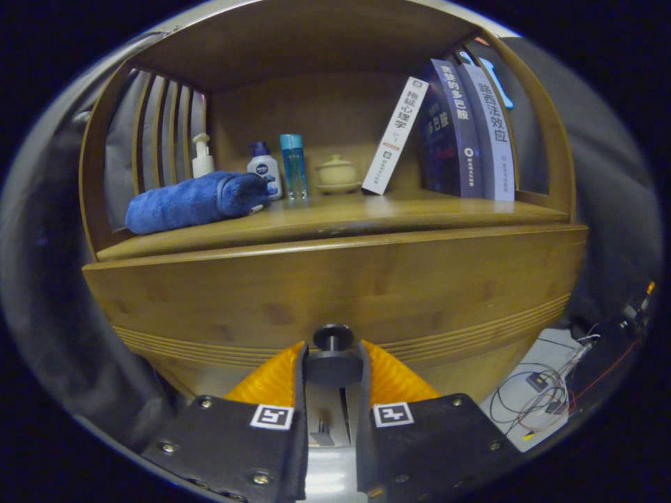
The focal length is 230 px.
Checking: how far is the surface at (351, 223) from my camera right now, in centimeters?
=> 14.5cm.
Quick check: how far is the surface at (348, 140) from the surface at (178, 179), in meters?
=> 0.352m.
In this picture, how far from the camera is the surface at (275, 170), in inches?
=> 15.5in.
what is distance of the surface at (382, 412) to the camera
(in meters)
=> 0.061m.
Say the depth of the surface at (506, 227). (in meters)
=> 0.144m.
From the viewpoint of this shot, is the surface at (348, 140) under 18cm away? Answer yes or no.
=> No.
